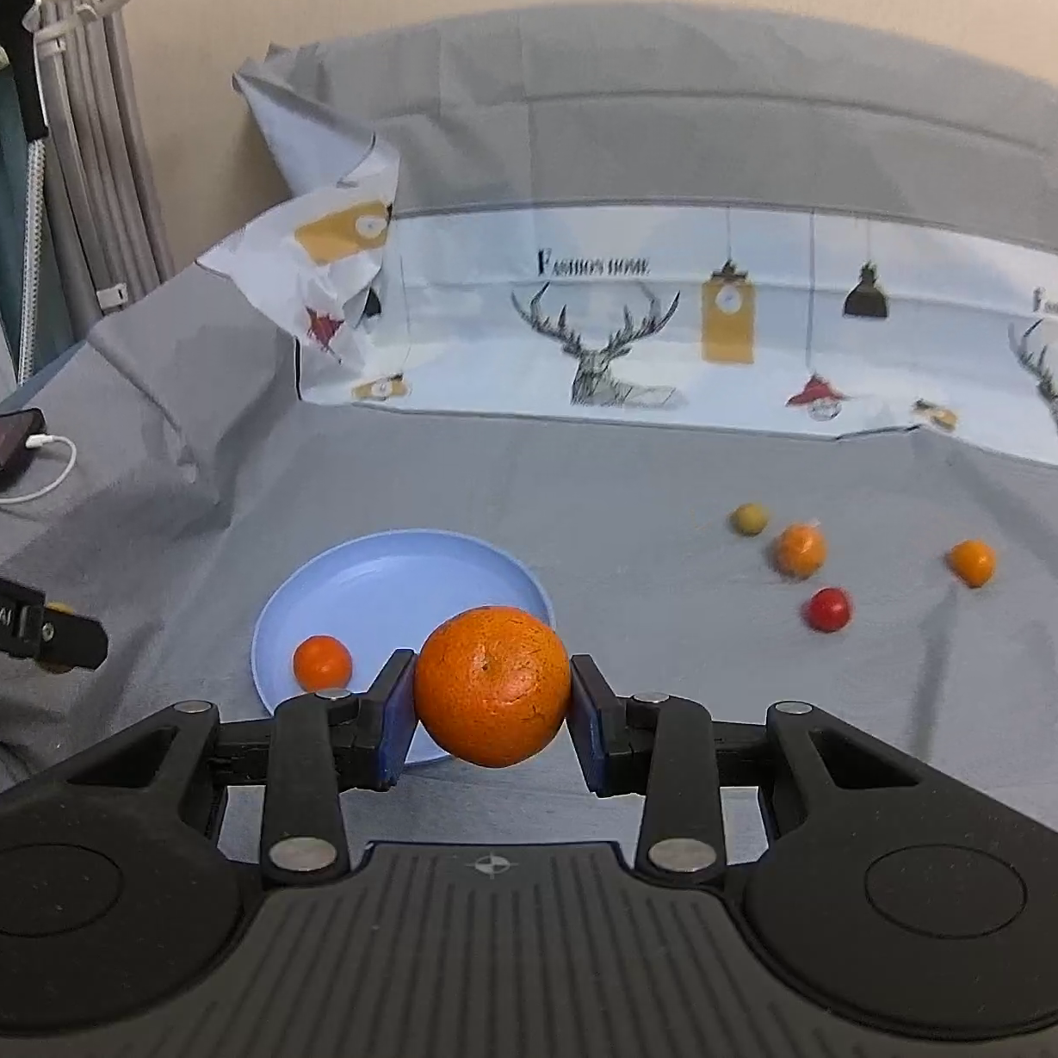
Does the red tomato located at column 827, row 609 have to move left or right to be centred horizontally in the picture?
(A) right (B) left
(B)
Does the small orange located at column 492, row 678 come in wider than 0.041m?
(A) No (B) Yes
(A)
From the viewpoint of the camera, is the red tomato located at column 827, row 609 to the right or left of the small orange located at column 492, row 678?
(A) left (B) right
(B)
Consider the yellow-green fruit located at column 751, row 519. Is the small orange located at column 492, row 678 to its right or its left in the image?
(A) left (B) right
(A)
